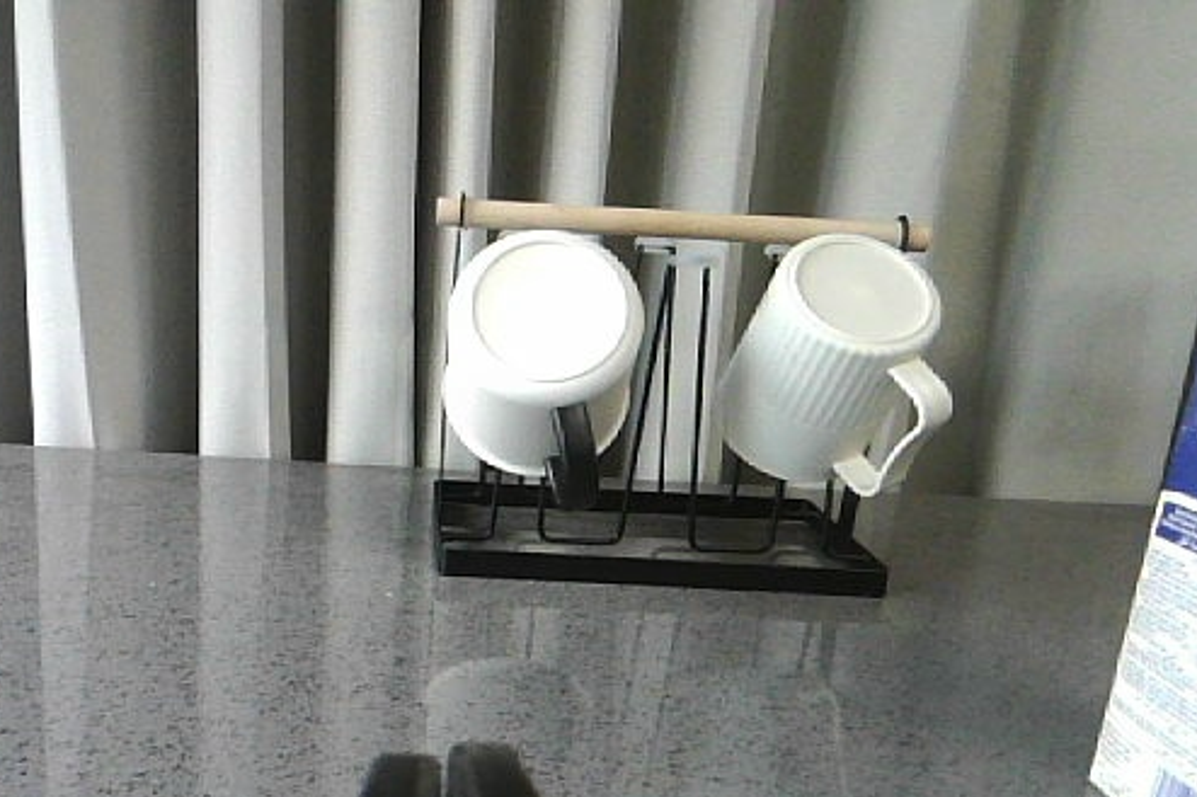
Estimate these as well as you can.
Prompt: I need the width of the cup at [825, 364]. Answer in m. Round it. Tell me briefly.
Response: The real-world width of the cup at [825, 364] is close to 0.10 m.

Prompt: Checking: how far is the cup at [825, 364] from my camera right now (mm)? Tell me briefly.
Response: Measured from the camera, the cup at [825, 364] is 530 mm away.

